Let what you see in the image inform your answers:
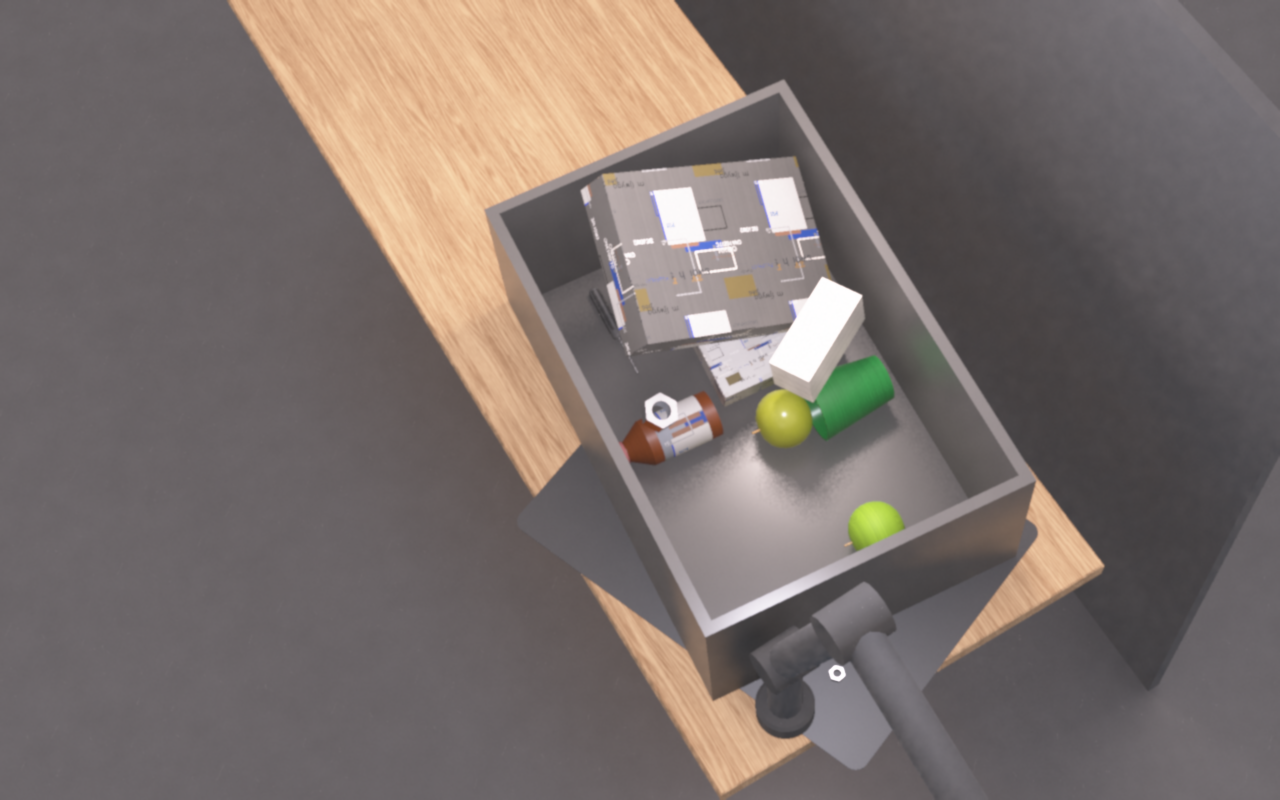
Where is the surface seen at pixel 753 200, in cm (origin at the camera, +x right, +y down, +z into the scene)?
(13.7, -24.0, 234.7)

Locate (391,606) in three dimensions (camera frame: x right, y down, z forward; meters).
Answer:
(-0.406, 0.338, 3.190)

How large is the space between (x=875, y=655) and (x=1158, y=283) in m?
0.81

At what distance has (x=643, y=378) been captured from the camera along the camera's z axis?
8.038 feet

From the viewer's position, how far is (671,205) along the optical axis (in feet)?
7.49

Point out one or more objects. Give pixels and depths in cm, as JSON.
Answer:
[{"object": "screwdriver", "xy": [607, 317], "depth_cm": 247.6}, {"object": "block", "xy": [817, 339], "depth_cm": 227.6}]

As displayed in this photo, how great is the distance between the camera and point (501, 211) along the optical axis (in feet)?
7.61

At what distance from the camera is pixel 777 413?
2338 millimetres

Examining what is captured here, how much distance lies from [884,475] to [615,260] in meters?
0.43

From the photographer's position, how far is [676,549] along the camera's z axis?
2.34 metres

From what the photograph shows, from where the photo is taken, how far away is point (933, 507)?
2.35m

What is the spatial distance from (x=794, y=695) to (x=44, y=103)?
221.2 cm

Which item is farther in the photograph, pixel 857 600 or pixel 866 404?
pixel 866 404

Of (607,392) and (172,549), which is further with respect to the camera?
(172,549)

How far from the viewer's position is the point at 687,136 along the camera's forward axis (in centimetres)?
235.9

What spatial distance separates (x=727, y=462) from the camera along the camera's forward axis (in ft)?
7.84

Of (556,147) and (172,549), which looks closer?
(556,147)

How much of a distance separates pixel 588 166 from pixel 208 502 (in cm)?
125.4
